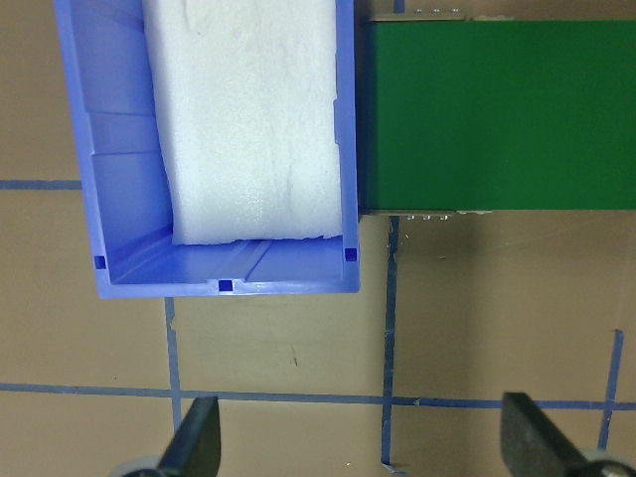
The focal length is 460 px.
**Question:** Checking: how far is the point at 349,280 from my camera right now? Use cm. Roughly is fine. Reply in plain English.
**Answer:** Close to 34 cm.

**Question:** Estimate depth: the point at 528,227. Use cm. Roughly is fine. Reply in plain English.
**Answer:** 46 cm or so.

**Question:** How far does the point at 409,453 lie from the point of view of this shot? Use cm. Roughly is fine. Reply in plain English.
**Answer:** Its depth is about 52 cm.

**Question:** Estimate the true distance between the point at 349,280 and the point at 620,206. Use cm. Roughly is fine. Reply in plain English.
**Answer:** About 24 cm.

